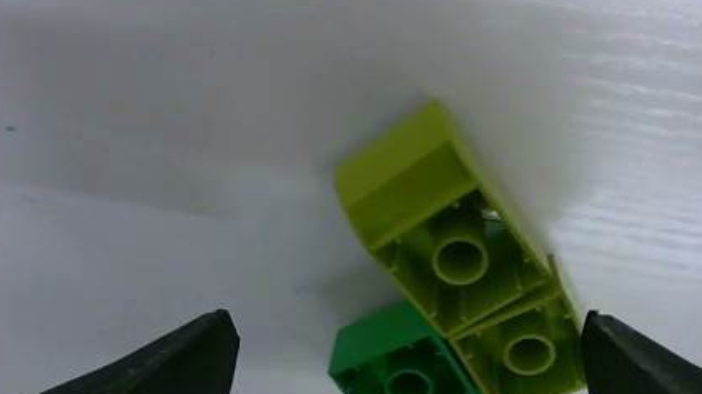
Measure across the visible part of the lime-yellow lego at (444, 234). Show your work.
Real size ≈ 5.1 cm
Opposite edges: (377, 138), (498, 311)
Size in the image = √((498 − 377)² + (311 − 138)²) = 211 px
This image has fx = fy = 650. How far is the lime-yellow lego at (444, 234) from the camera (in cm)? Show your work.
Distance from the camera = focal length × real size / size in the image = 650 × 5.1 / 211 = 15.7 cm
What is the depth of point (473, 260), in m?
0.157
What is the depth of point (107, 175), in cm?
16.6
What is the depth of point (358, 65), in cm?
15.2
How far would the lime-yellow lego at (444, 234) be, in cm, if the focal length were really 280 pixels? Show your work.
Distance from the camera = focal length × real size / size in the image = 280 × 5.1 / 211 = 6.8 cm
